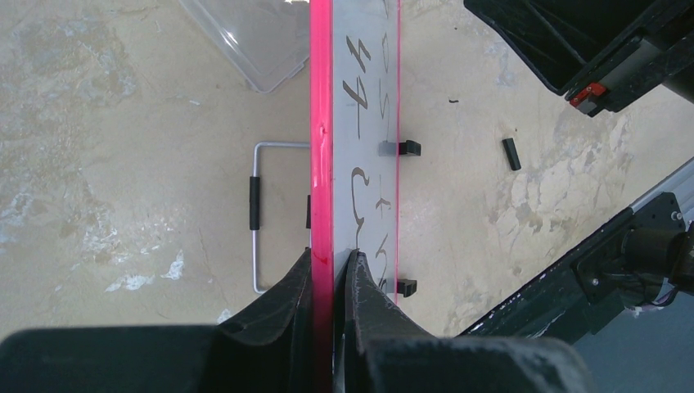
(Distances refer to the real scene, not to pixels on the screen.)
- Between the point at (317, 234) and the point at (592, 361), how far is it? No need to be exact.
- Roughly 0.56 m.
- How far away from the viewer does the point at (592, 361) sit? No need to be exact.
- Roughly 0.49 m.
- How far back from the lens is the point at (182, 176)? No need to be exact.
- Roughly 0.33 m.
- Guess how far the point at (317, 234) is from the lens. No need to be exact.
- Roughly 0.11 m.
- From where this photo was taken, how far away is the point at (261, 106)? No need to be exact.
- Roughly 0.35 m.
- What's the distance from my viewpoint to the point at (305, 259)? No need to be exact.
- Roughly 0.13 m.
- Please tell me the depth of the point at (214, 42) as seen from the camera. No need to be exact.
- Roughly 0.33 m.
